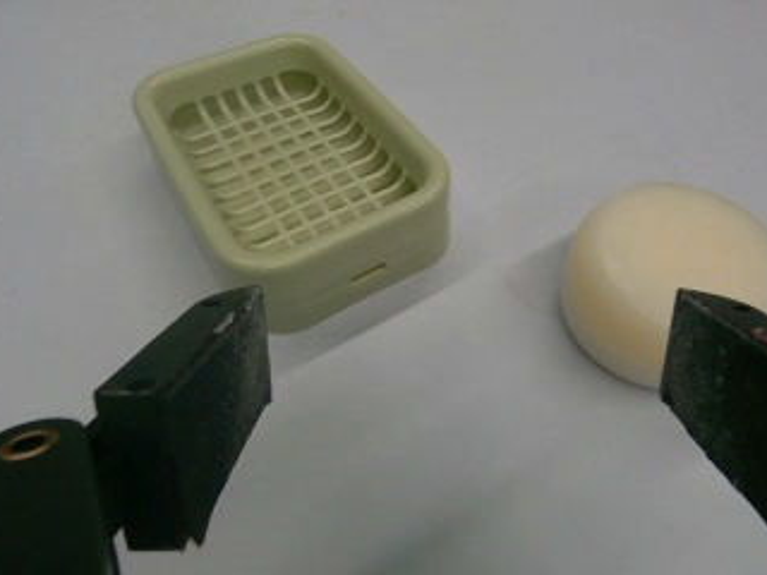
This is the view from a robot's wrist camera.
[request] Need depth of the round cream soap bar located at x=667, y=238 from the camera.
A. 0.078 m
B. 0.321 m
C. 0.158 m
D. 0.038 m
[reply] C
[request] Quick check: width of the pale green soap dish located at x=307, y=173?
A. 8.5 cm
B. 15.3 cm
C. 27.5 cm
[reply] A
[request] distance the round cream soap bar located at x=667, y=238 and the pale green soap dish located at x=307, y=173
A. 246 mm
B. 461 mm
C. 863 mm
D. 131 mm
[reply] D
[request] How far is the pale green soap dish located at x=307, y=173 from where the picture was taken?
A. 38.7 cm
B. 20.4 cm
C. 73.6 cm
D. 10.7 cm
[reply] B
